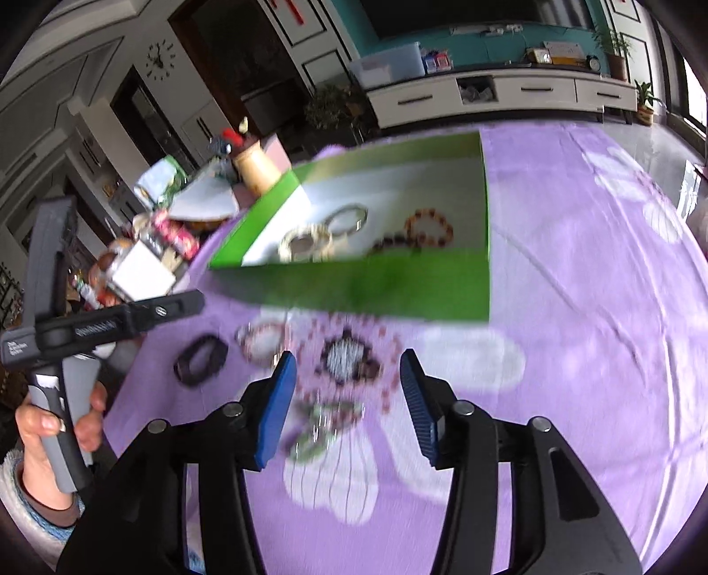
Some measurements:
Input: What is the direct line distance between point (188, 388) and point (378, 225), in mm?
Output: That's roughly 299 millimetres.
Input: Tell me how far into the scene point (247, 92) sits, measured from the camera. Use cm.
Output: Close to 248 centimetres.
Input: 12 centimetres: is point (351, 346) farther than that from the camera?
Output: yes
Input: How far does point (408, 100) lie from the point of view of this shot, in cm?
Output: Looks like 143 centimetres.
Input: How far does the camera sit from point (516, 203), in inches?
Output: Point (516, 203) sits about 10 inches away.
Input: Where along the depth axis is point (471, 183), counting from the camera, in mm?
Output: About 296 millimetres.
